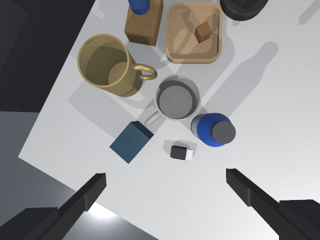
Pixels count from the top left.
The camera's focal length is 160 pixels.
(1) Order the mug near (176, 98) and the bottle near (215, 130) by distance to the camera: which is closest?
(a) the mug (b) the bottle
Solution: (b)
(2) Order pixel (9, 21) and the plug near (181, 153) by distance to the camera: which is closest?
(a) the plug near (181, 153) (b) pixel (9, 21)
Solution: (a)
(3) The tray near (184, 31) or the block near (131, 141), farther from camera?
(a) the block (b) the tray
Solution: (b)
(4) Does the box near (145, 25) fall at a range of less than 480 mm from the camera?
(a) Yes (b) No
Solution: (a)
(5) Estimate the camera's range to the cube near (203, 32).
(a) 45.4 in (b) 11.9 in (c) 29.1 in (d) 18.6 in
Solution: (b)
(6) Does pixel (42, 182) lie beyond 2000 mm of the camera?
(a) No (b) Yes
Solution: (a)
